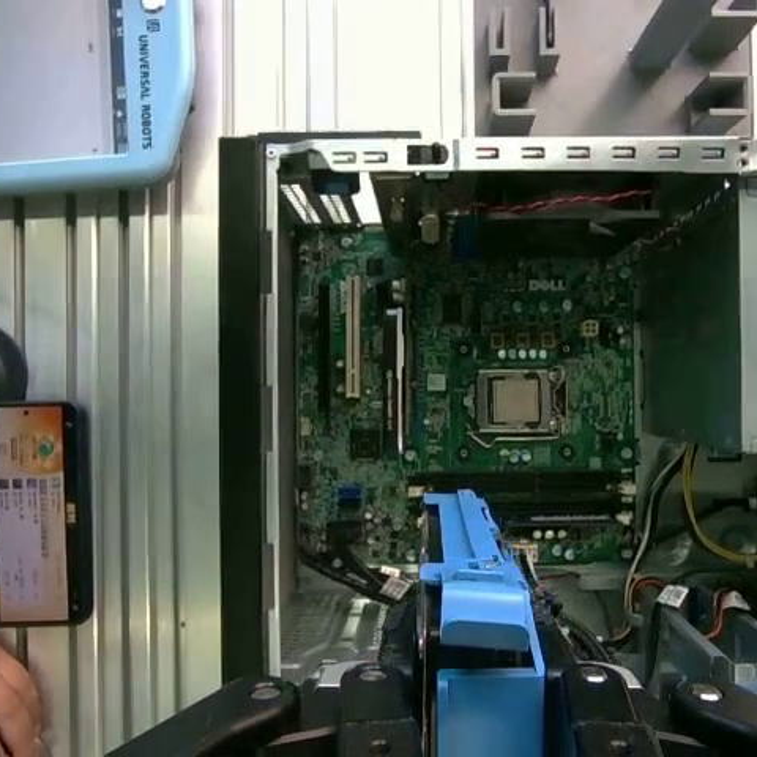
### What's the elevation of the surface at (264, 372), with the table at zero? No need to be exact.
It's 170 millimetres up.

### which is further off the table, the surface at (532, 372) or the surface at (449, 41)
It's the surface at (532, 372).

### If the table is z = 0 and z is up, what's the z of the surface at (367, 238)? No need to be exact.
It's 16 millimetres up.

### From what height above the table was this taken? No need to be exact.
It's 470 millimetres up.

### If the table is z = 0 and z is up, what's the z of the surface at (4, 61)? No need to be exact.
It's 23 millimetres up.

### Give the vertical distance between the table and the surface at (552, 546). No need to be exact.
It's 23 millimetres up.

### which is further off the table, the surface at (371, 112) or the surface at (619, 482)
The surface at (619, 482) is higher.

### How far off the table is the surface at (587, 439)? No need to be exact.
Its height is 18 millimetres.

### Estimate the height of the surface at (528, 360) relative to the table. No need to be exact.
Its height is 18 millimetres.

